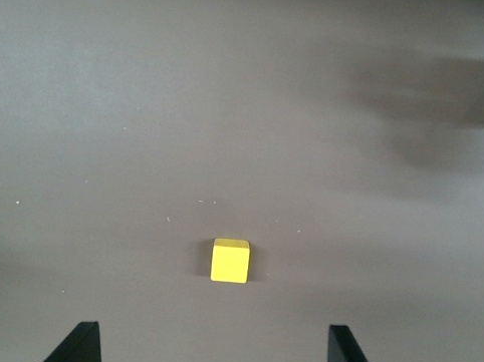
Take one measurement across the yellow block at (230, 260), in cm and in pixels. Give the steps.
Actual size ~ 5.0 cm
Endpoints: (211, 259), (248, 262)
Apparent size = sqrt((248 - 211)**2 + (262 - 259)**2) = 37 px
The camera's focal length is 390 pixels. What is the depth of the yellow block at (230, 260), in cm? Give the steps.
Distance from the camera = focal length * actual size / apparent size = 390 * 5.0 / 37 = 52.7 cm
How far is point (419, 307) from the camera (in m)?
0.593
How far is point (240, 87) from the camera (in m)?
0.549
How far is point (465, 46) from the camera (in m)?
0.551
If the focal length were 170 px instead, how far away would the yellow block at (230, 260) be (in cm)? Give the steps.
Distance from the camera = focal length * actual size / apparent size = 170 * 5.0 / 37 = 23.0 cm
